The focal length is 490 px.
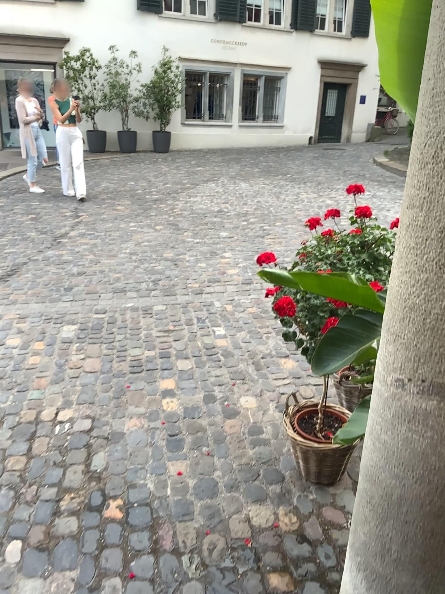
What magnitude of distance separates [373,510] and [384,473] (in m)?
0.10

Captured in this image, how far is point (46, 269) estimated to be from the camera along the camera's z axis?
475 centimetres

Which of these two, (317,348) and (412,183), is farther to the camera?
(317,348)

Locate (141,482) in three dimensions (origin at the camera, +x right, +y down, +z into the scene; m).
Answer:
(-0.34, 0.82, 2.10)

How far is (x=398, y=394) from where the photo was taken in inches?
37.3

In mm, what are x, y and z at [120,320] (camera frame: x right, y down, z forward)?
(-758, 223, 3707)

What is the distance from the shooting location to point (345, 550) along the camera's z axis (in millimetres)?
1148

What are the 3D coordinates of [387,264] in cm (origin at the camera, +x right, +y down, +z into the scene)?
(66, -10, 198)

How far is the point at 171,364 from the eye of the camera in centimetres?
309

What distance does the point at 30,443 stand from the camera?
234 centimetres

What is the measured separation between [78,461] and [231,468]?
0.69 metres

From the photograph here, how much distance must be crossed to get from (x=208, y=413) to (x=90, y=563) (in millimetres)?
1003

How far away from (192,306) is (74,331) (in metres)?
0.94

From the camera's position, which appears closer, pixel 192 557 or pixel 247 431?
pixel 192 557

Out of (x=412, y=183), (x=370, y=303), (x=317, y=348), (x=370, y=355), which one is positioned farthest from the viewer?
(x=370, y=355)

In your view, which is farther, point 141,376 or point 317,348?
point 141,376

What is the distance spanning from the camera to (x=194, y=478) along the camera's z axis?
7.01ft

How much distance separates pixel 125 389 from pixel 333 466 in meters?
1.27

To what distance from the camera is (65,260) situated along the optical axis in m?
4.99

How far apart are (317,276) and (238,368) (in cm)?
179

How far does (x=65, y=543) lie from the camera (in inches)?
70.8

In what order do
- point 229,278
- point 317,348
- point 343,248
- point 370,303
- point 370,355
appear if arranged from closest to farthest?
point 370,303 → point 317,348 → point 370,355 → point 343,248 → point 229,278

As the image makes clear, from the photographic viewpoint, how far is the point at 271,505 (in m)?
1.98
